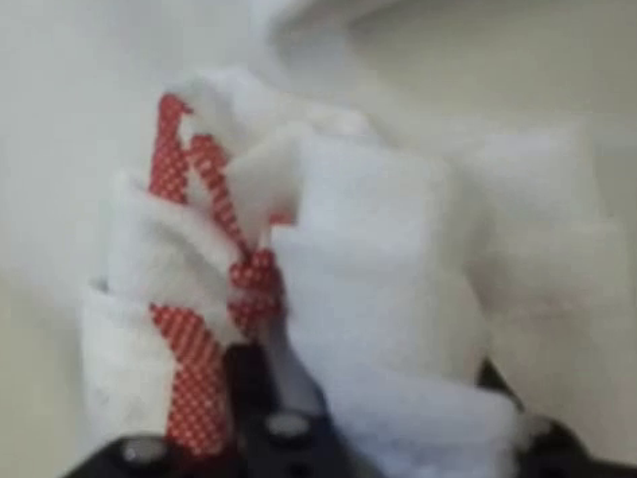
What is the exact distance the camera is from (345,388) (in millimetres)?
136

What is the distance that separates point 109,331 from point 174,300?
1.2 centimetres

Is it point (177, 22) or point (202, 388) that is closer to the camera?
point (202, 388)

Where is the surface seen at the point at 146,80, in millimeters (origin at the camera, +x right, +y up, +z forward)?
(-34, 31, 190)

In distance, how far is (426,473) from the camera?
0.432 ft

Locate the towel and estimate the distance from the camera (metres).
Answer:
(377, 221), 0.144 metres

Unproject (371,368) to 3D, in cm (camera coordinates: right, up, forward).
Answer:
(0.7, -1.8, 13.7)

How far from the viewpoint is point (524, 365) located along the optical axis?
0.541ft

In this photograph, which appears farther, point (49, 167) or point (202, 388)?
point (49, 167)

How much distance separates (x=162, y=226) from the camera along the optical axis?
0.16m

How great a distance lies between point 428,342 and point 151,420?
0.05 meters

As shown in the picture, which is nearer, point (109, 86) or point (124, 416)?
point (124, 416)

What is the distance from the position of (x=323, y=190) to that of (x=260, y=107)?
32 millimetres

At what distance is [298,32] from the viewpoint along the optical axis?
0.18m

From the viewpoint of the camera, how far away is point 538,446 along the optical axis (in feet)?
0.43

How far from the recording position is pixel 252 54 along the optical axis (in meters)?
0.18

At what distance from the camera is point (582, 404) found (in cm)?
16.6

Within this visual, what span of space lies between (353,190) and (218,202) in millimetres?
26
